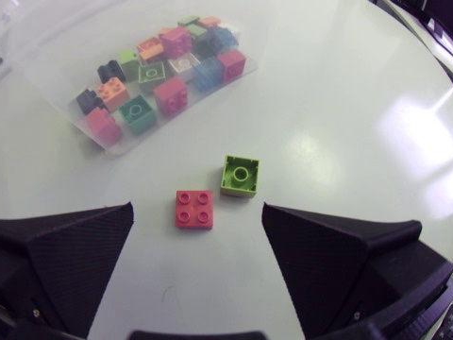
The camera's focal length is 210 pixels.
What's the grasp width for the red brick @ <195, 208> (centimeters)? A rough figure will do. Maybe 3 centimeters.
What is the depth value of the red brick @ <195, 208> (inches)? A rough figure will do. The camera is 7 inches from the red brick @ <195, 208>.
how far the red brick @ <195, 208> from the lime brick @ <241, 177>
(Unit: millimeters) About 51 millimeters.
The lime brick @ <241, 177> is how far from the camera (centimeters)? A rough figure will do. Maybe 19 centimeters.
